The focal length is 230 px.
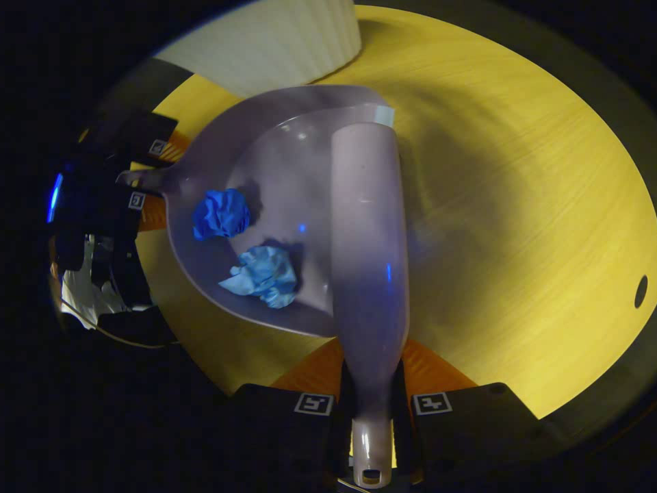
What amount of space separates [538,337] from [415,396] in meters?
0.19

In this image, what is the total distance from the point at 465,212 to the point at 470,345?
13.6 cm

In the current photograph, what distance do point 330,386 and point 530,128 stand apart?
0.955 feet

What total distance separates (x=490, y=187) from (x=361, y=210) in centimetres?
12.9

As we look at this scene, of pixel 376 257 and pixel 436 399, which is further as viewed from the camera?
pixel 376 257

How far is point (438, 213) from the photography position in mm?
155

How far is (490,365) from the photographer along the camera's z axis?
14.0 centimetres

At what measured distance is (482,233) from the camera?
14.3 centimetres

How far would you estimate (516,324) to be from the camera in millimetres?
133

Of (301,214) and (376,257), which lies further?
(301,214)

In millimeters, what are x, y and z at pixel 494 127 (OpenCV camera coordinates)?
(146, -131, 129)

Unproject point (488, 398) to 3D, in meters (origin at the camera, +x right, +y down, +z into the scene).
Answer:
(0.057, 0.067, 0.046)

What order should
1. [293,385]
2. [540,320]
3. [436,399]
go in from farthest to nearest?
1. [540,320]
2. [293,385]
3. [436,399]

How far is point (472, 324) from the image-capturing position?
5.79 inches

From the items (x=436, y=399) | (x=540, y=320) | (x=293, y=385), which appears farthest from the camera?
(x=540, y=320)

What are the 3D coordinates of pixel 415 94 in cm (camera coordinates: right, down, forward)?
(7.5, -17.2, 15.3)

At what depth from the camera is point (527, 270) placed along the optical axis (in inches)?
5.03

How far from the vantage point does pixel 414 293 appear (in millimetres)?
162

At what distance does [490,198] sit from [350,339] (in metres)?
0.16

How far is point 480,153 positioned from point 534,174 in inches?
2.33

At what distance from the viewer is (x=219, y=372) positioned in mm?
246

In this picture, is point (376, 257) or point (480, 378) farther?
point (480, 378)

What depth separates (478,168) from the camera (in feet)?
0.46
